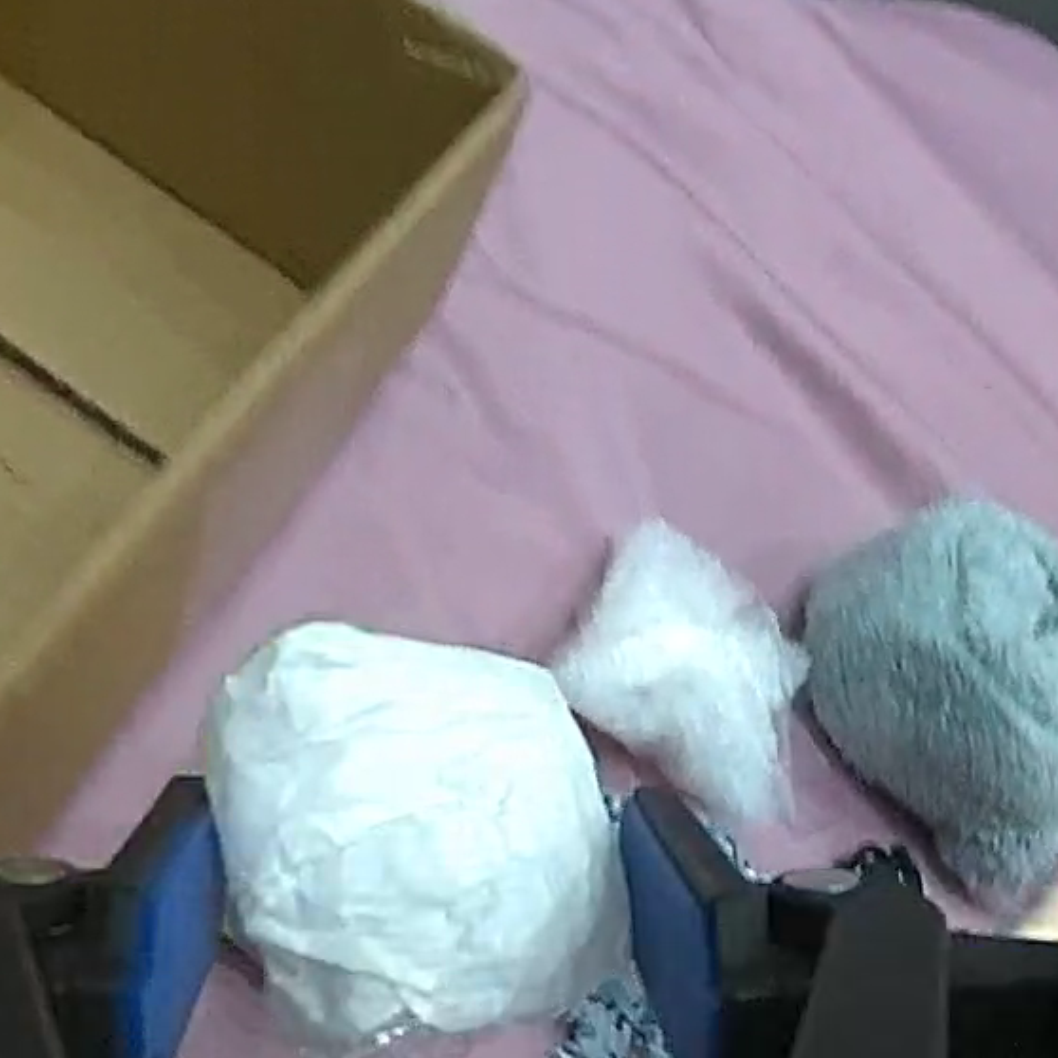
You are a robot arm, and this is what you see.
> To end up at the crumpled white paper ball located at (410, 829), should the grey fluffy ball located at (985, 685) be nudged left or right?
Left
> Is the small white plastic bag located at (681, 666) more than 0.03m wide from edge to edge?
Yes
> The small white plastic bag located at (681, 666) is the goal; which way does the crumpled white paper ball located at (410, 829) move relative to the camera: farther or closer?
Farther
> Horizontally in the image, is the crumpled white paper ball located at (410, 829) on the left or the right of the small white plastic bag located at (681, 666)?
Left
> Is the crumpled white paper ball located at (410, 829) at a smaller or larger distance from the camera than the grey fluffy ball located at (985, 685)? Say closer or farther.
Closer
